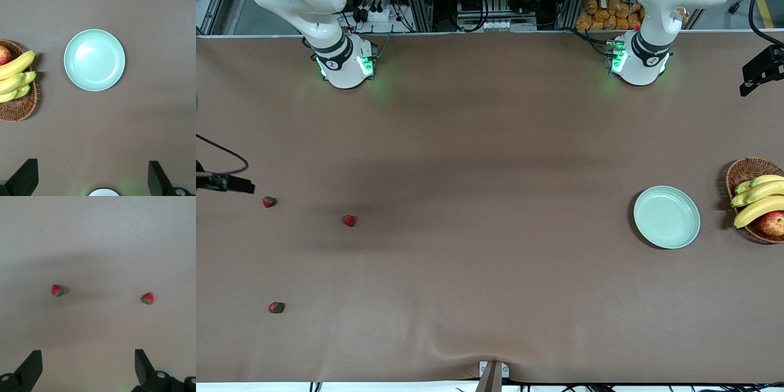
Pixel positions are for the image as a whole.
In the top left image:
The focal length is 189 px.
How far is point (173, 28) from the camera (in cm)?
60.8
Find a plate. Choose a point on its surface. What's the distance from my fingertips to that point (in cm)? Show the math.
Where the fingertips would meet: at (93, 171), depth ≈ 16.4 cm
Plate: at (94, 59), depth ≈ 63.0 cm
Ahead = object depth − fingertip depth = 63.0 − 16.4 = 46.6 cm
Right of the fingertips ≈ -2.6 cm
Down from the fingertips ≈ -19.7 cm
Distance = √(ahead² + right² + down²) = √(46.6² + (-2.6)² + (-19.7)²) = 50.7 cm
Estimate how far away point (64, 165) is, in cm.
72.4
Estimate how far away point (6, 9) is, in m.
0.603
